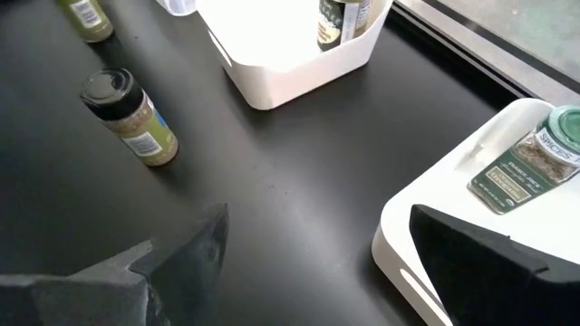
Find which of point 486,256 and point 518,90 lies farther from the camera.
a) point 486,256
b) point 518,90
=> b
Estimate the camera's range to point 544,225.
a) 57.0 centimetres
b) 27.8 centimetres
c) 13.6 centimetres
=> b
Is point 455,41 located more distant from the camera compared to point 378,231?
a) Yes
b) No
=> a
Point 275,107 — depth?
a) 161.3 centimetres
b) 36.5 centimetres
c) 17.4 centimetres
d) 76.7 centimetres
=> b
At what distance from the camera does point 304,37 appear?
a) 41.2 centimetres
b) 9.4 centimetres
c) 4.5 centimetres
d) 19.6 centimetres
=> a
